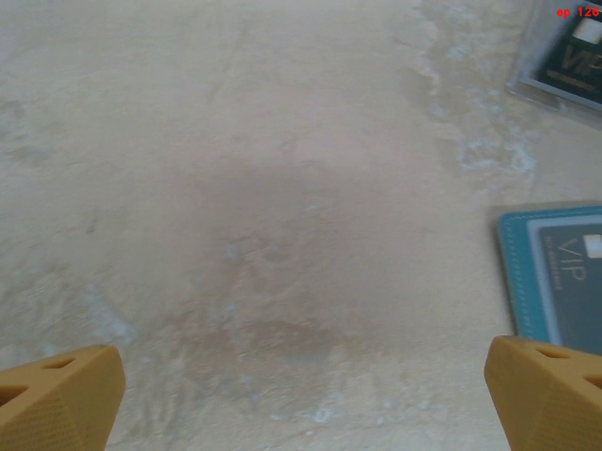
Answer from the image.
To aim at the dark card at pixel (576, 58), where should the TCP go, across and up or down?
0.140 m to the right / 0.066 m up

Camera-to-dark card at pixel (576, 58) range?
0.184 m

